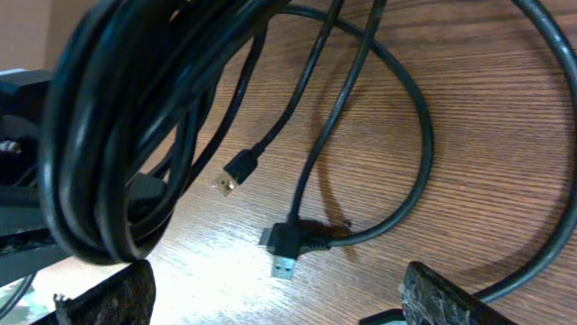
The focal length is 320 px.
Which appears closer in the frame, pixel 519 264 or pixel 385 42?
pixel 519 264

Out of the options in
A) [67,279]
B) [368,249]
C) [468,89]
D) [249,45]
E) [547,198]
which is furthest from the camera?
[67,279]

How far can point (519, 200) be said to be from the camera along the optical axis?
0.146m

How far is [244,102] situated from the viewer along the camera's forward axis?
267 mm

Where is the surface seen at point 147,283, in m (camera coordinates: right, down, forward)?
(-0.040, 0.035, 0.090)

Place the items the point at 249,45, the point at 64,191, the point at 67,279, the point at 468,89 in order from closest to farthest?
1. the point at 64,191
2. the point at 468,89
3. the point at 249,45
4. the point at 67,279

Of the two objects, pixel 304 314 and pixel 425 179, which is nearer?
pixel 425 179

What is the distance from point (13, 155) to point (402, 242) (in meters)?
0.184

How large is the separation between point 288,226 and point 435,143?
97mm

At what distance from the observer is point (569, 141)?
0.450 ft

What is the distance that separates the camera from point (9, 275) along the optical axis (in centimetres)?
11.5

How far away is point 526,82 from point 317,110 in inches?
4.46

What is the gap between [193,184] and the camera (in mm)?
300

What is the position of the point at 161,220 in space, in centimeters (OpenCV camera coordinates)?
(-4.8, 2.2, 11.9)

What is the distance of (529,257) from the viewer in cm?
14.2

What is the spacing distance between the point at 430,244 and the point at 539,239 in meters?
0.045

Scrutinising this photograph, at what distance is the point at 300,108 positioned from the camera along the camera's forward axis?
0.751ft

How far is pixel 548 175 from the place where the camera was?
140 millimetres

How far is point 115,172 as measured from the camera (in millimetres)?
67

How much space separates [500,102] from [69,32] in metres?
0.717

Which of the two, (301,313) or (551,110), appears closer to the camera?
(551,110)

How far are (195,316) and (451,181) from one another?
240mm

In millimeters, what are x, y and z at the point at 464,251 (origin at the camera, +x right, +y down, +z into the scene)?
(85, 43, 157)
